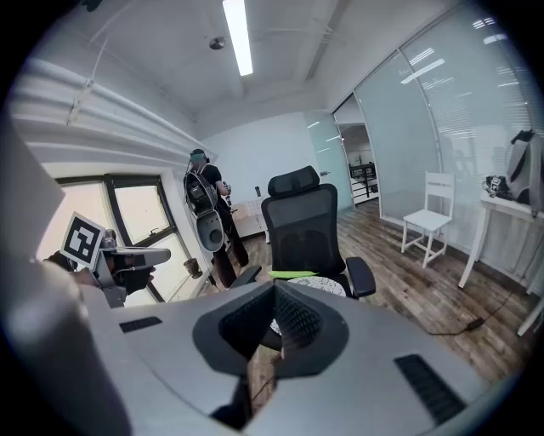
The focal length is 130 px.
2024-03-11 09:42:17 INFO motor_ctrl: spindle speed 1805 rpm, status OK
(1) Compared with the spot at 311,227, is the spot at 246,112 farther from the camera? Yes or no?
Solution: yes
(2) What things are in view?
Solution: Office chair, white chair, person, backpack, windows, white table, ceiling light, gripper
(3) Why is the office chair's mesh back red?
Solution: It's black, not red.
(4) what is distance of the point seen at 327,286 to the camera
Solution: roughly 0.62m
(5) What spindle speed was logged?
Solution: The logged spindle speed was 1805 rpm.
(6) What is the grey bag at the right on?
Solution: A white table
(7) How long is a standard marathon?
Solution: About 42.2 km
